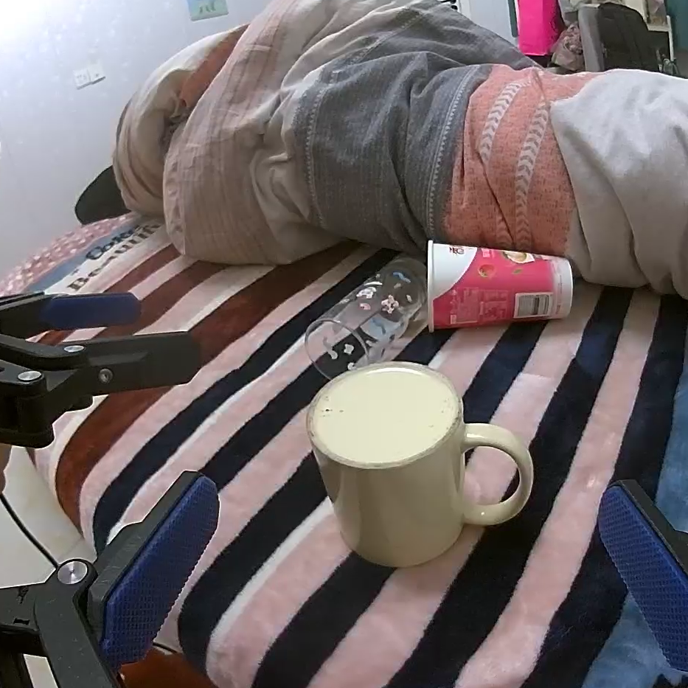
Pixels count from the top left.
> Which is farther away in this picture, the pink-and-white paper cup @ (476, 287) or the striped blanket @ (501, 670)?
pink-and-white paper cup
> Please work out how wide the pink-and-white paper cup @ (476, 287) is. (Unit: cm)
6.1
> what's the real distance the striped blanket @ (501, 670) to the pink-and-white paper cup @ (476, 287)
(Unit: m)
0.281
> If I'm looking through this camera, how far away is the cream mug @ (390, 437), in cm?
21.2
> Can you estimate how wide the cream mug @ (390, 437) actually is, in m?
0.093
